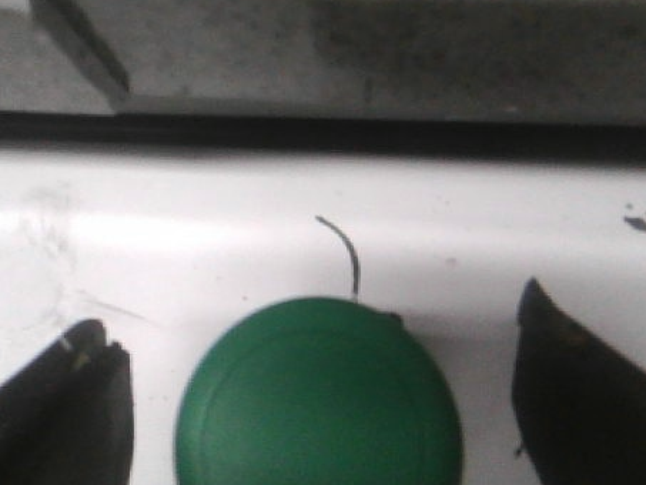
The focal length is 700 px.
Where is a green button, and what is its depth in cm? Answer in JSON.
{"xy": [318, 425], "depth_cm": 9.5}
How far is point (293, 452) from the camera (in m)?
0.095
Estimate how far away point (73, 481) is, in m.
0.093
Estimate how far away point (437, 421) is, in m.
0.094
